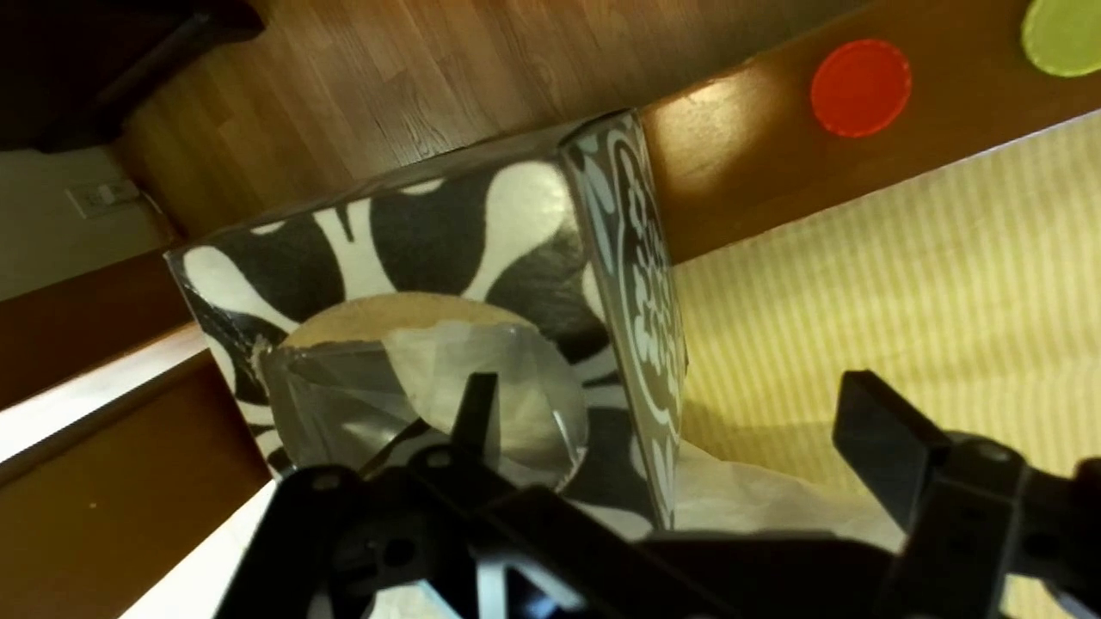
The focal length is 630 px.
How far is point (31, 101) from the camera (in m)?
1.052
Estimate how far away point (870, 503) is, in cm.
30.3
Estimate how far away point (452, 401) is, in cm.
16.7
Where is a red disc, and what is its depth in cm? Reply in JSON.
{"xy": [862, 78], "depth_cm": 21.8}
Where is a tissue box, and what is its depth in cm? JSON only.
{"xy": [513, 226], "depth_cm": 13.4}
